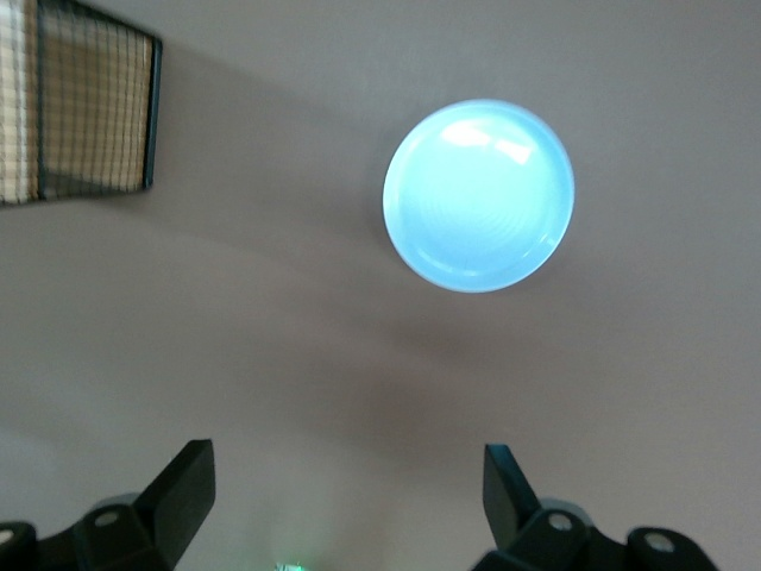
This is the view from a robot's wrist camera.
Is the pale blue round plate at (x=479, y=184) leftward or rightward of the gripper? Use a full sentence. Relative to the gripper, the pale blue round plate at (x=479, y=184) is on the right.
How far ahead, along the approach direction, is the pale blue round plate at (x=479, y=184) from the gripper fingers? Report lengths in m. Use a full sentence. Ignoring sideways offset, the pale blue round plate at (x=479, y=184) is ahead of the fingertips along the tool axis by 0.312 metres.
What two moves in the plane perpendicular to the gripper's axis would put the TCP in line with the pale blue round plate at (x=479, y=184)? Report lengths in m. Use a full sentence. It's 0.110 metres to the right and 0.127 metres up in the gripper's frame.
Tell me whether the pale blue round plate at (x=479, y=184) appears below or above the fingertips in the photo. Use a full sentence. The pale blue round plate at (x=479, y=184) appears above the fingertips in the photo.
